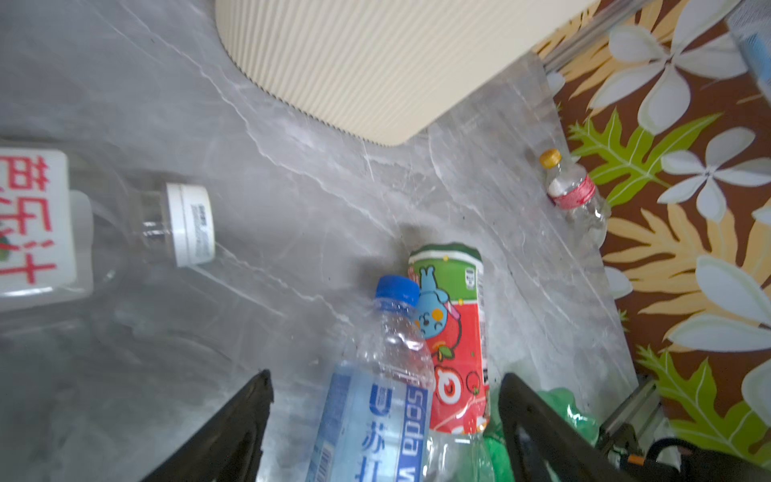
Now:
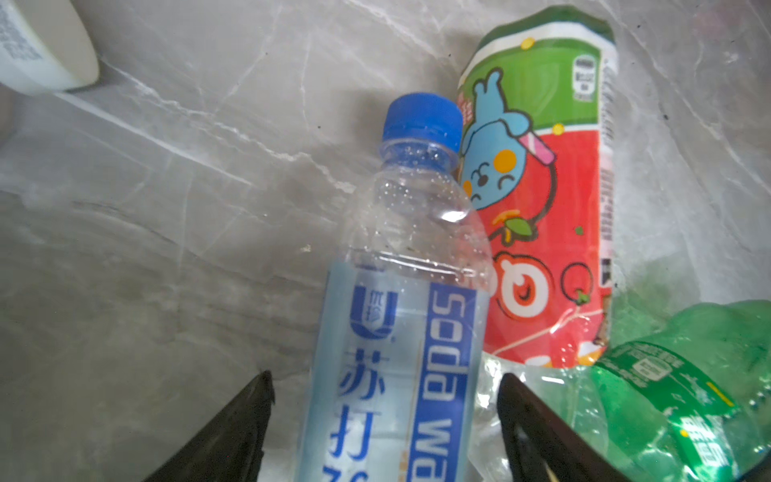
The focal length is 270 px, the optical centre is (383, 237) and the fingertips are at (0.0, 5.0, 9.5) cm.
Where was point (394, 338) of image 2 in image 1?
[390, 415]
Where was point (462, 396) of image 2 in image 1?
[420, 453]
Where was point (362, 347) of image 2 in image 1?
[374, 420]
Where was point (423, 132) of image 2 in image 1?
[400, 297]
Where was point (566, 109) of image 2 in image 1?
[463, 292]
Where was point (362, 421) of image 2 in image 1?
[373, 467]
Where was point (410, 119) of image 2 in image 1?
[392, 290]
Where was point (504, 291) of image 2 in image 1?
[439, 388]
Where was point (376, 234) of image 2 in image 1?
[381, 354]
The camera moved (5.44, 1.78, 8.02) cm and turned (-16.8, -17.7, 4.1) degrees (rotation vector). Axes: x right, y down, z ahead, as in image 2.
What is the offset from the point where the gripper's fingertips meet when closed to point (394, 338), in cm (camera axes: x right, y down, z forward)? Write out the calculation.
Same point in image 1: (390, 415)
Lens distortion: small
Corrected for the turn = (390, 415) rotated by (16.8, 17.7, -4.1) degrees = (480, 320)
Disparity in x = 480 - 394 = 86 px
Pixels from centre = 480 - 383 = 97 px
Depth = (focal length * move right - pixels from centre * move ahead) / disparity = (270 * 5.44 - 97 * 8.02) / 86 = (1468.8 - 777.94) / 86 = 690.86 / 86 = 8.0 cm
Right of the camera: about 0.3 cm
Down from the camera: about 2.8 cm
Offset = (right, down, depth) - fingertips = (0.3, 2.8, 8.0) - (0.0, 5.0, 9.5) = (0.3, -2.2, -1.5) cm
Is that point where the fingertips would close? no
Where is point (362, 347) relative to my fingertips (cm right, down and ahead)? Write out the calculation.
Same point in image 1: (374, 420)
Lens distortion: small
Corrected for the turn = (374, 420) rotated by (16.8, 17.7, -4.1) degrees = (465, 323)
Disparity in x = 465 - 362 = 103 px
Pixels from centre = 465 - 383 = 82 px
Depth = (focal length * move right - pixels from centre * move ahead) / disparity = (270 * 5.44 - 82 * 8.02) / 103 = (1468.8 - 657.64) / 103 = 811.16 / 103 = 7.9 cm
Right of the camera: about -0.6 cm
Down from the camera: about 3.0 cm
Offset = (right, down, depth) - fingertips = (-0.6, 3.0, 7.9) - (0.0, 5.0, 9.5) = (-0.6, -2.0, -1.6) cm
Is that point where the fingertips would close? no
